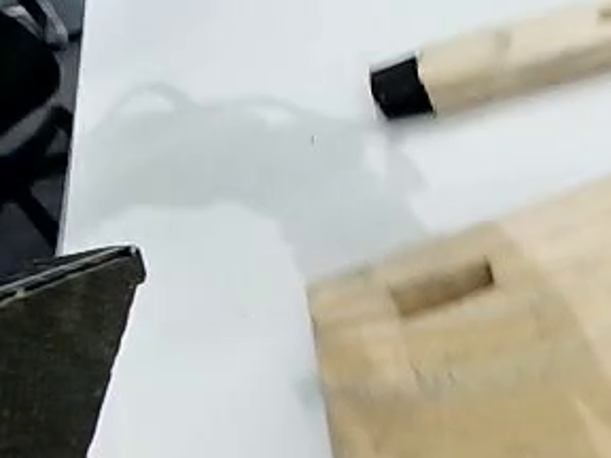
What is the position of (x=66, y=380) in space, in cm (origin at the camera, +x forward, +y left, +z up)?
(8.6, 2.9, -1.9)

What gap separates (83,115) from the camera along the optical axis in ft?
1.388

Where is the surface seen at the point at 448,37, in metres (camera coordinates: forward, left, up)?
(0.328, -0.074, 0.100)

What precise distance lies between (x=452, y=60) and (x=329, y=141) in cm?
7.1

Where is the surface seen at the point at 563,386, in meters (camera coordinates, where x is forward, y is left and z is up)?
(0.184, -0.077, -0.048)

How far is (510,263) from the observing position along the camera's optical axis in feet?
0.716

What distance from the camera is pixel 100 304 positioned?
0.308ft

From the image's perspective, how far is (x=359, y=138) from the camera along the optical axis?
30.9cm

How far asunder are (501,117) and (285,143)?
0.110 meters

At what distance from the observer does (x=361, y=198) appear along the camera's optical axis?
0.287m

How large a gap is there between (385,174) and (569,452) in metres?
0.152

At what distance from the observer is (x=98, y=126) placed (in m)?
0.410

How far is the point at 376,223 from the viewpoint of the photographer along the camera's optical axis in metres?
0.276

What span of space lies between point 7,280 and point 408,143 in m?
0.234

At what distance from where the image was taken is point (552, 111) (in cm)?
27.4

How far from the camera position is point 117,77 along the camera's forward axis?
434 millimetres
